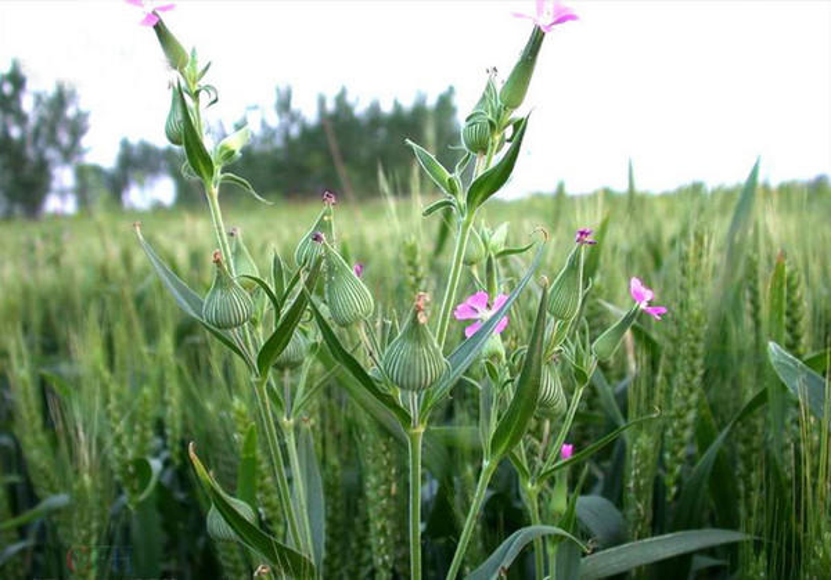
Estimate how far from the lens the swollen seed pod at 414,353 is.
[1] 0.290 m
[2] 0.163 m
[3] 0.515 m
1
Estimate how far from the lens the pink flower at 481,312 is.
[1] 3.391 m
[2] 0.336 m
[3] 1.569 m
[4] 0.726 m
2
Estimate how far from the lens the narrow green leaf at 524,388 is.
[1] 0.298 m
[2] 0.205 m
1
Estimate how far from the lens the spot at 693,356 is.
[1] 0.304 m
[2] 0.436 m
2
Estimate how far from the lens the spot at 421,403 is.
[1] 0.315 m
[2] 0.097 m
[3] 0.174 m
1
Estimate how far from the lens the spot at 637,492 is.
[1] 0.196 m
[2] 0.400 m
2
